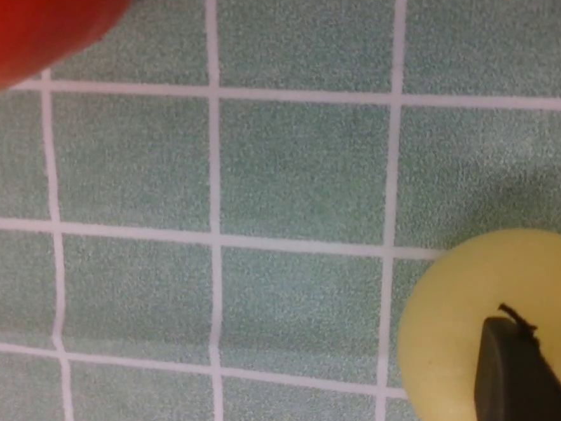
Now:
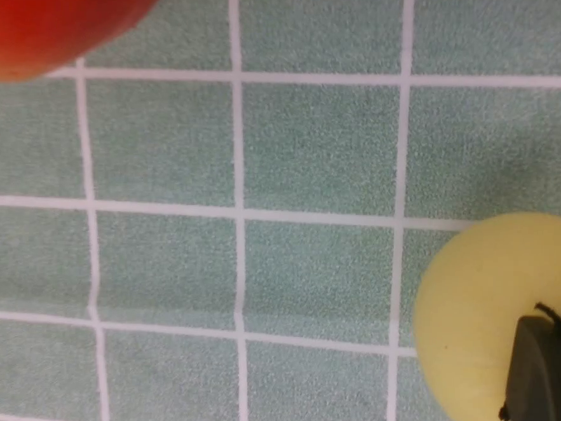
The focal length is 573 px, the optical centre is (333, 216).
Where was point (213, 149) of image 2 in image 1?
[188, 169]
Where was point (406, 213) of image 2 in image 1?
[396, 243]
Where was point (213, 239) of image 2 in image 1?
[187, 266]
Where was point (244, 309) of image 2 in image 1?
[220, 342]
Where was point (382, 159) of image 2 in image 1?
[371, 183]
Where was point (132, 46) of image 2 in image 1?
[101, 58]
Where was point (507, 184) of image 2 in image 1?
[506, 213]
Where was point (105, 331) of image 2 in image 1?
[71, 362]
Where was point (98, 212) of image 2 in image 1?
[64, 235]
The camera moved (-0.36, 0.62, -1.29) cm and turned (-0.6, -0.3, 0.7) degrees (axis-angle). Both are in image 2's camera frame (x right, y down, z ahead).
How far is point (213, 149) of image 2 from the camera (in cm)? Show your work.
In image 1: (188, 169)
Lens distortion: small
With the camera's turn undone = (188, 169) rotated by (0.6, 0.3, -0.7) degrees = (190, 165)
Parallax in x = 190 - 213 = -23 px
Pixels from centre = 190 - 333 = -143 px
Depth = (focal length · move right - pixels from centre · move ahead) / parallax = (573 · (-0.36) - (-143) · (-1.29)) / (-23) = (-206.28 - 184.47) / (-23) = -390.75 / (-23) = 17.0 cm
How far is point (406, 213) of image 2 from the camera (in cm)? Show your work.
In image 1: (396, 243)
Lens distortion: small
With the camera's turn undone = (396, 243) rotated by (0.6, 0.3, -0.7) degrees = (399, 236)
Parallax in y = 236 - 213 = 23 px
Pixels from centre = 236 - 216 = 20 px
Depth = (focal length · move down - pixels from centre · move ahead) / parallax = (573 · 0.62 - 20 · (-1.29)) / 23 = (355.26 - (-25.8)) / 23 = 381.06 / 23 = 16.6 cm
